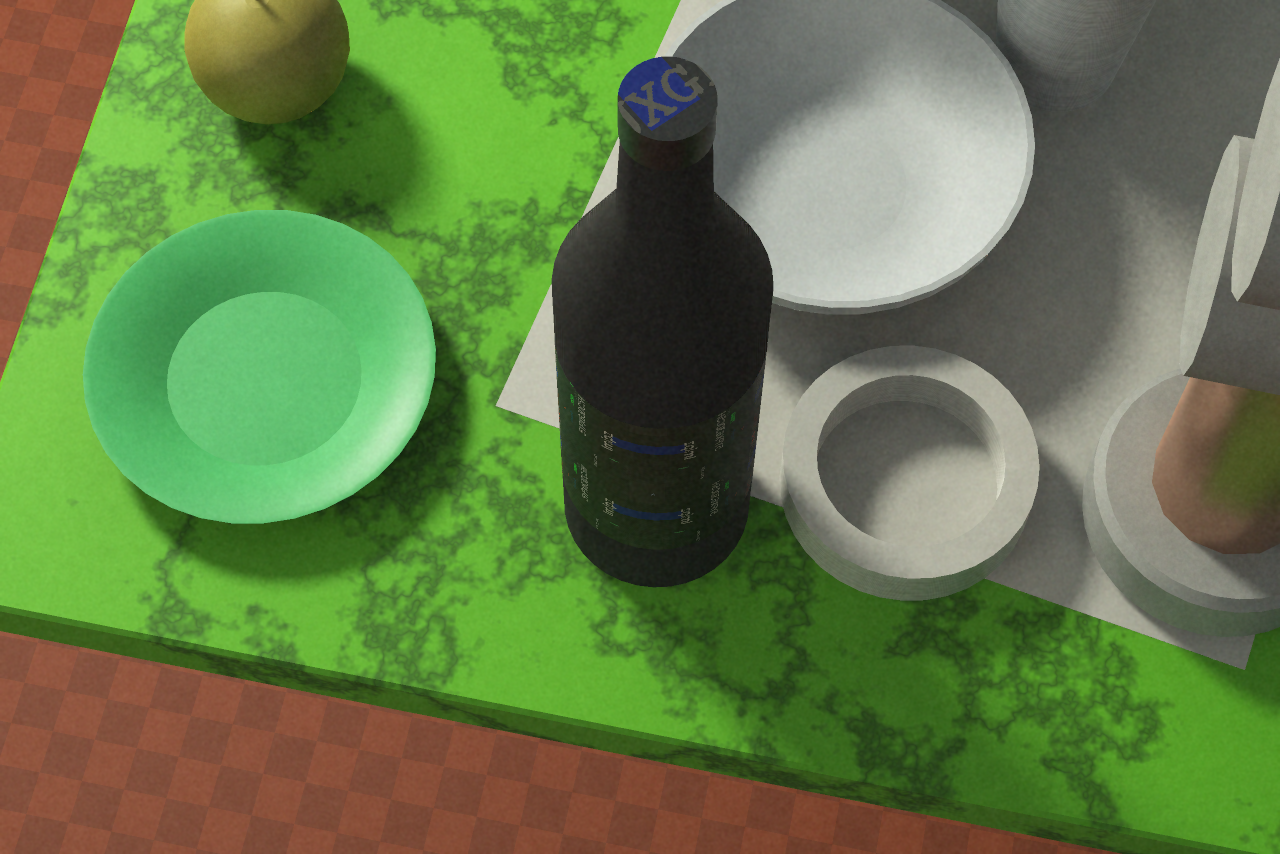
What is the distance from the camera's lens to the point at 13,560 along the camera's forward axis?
996mm

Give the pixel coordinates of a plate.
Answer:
(259, 366)

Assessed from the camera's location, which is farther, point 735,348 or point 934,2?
point 934,2

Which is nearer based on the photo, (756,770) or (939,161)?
(756,770)

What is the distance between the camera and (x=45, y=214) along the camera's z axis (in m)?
2.068

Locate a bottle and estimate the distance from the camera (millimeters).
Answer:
(660, 344), 813 millimeters

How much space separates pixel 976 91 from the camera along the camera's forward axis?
1065mm

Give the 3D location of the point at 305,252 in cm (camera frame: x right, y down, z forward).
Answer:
(-14.2, -7.4, 104.3)

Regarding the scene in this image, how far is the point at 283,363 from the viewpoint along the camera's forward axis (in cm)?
103.0

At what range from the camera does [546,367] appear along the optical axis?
3.393 ft

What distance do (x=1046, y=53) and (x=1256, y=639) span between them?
10.31 inches

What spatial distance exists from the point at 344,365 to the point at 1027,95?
0.323 meters

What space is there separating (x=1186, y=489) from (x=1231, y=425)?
6.4cm

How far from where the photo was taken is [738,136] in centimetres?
107.8

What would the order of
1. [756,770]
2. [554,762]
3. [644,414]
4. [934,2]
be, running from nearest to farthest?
[644,414], [756,770], [934,2], [554,762]

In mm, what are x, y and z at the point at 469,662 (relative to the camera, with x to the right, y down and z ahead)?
(-68, 94, 978)

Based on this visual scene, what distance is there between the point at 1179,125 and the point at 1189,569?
0.230m

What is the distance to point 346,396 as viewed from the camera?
102.4 cm

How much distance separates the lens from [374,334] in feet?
3.382
